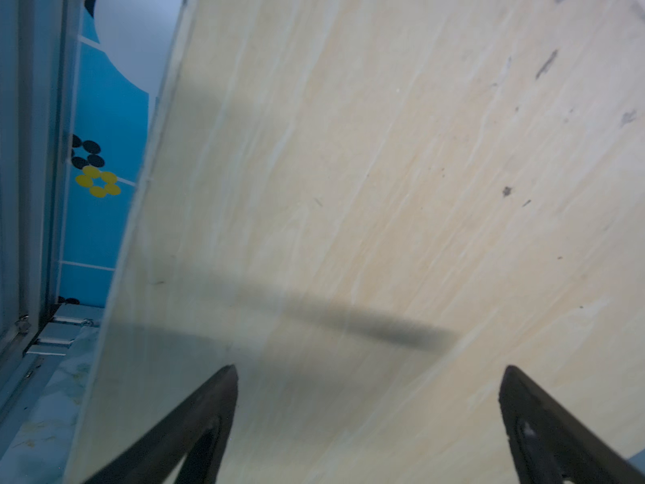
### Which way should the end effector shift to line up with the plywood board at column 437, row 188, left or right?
right

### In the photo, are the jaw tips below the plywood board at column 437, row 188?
yes

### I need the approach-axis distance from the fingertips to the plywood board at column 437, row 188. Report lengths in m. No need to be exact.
0.02

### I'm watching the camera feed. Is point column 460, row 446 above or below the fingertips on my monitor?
below

